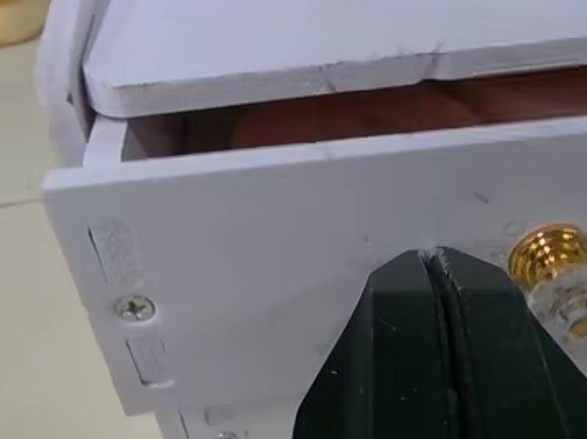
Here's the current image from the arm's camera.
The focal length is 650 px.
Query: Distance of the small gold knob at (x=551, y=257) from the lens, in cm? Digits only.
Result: 10.0
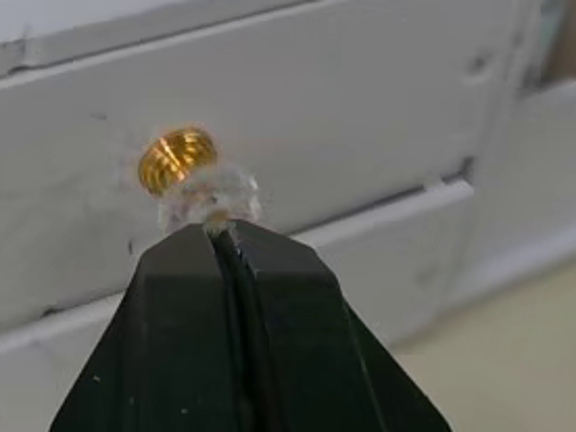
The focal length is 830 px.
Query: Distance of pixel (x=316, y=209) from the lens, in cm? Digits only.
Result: 16.8
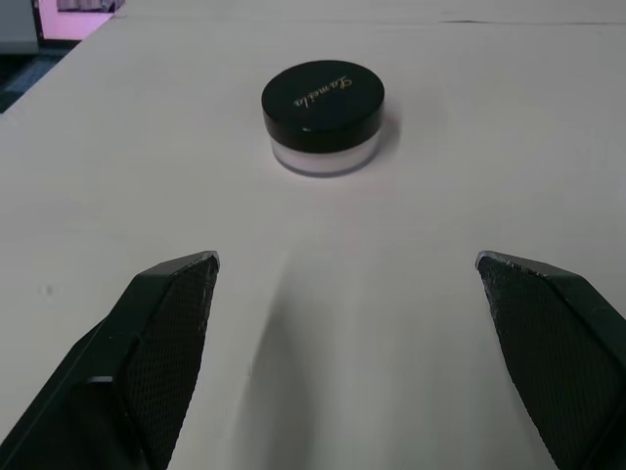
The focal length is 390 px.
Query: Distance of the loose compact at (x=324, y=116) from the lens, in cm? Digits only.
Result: 16.0
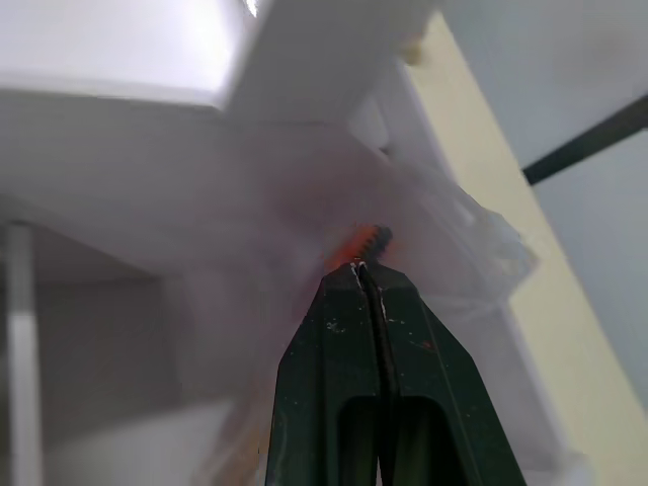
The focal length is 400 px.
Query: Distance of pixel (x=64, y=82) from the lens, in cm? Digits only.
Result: 7.8
